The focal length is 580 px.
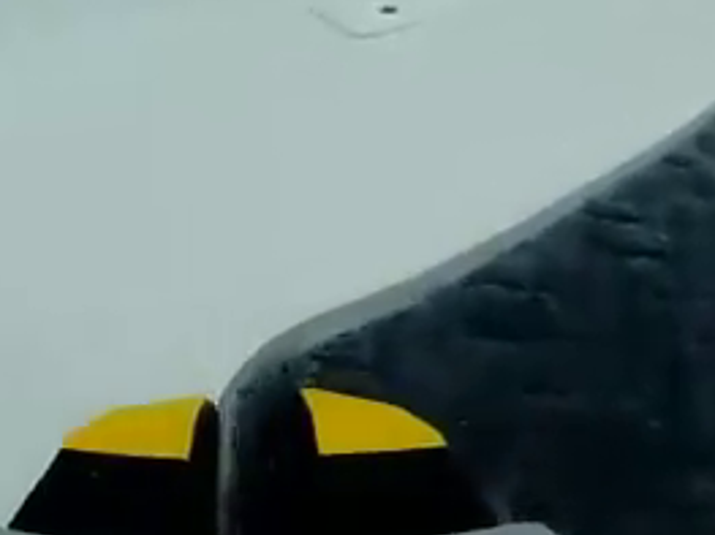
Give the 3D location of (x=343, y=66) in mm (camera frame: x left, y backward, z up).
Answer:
(5, -261, 94)

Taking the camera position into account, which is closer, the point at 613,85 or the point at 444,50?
the point at 613,85

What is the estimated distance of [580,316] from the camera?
141 millimetres

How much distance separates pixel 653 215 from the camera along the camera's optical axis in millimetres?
165

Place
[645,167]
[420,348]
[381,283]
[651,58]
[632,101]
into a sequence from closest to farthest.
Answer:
[420,348] → [381,283] → [645,167] → [632,101] → [651,58]

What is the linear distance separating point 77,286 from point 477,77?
7.39 inches

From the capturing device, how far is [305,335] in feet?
0.487

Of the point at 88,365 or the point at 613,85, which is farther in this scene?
the point at 613,85

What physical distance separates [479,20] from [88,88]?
218 millimetres

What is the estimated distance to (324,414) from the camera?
0.105 metres

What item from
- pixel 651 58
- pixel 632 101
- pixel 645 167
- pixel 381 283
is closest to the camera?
pixel 381 283

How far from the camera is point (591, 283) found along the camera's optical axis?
148 mm

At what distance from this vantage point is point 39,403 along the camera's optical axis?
0.137 metres

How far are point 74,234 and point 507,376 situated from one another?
5.82 inches

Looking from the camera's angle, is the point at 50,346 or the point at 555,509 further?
the point at 50,346

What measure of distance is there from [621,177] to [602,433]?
0.099 metres

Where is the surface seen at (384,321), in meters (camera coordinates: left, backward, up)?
(-0.007, -0.145, -0.014)

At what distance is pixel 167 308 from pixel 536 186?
12.7cm

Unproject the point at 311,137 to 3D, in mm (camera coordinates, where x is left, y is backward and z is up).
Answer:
(18, -220, 51)

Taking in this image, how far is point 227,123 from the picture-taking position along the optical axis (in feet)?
0.760

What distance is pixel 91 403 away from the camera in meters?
0.137

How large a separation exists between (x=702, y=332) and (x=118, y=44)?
1.082ft

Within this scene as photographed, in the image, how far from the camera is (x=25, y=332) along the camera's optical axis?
0.153 m
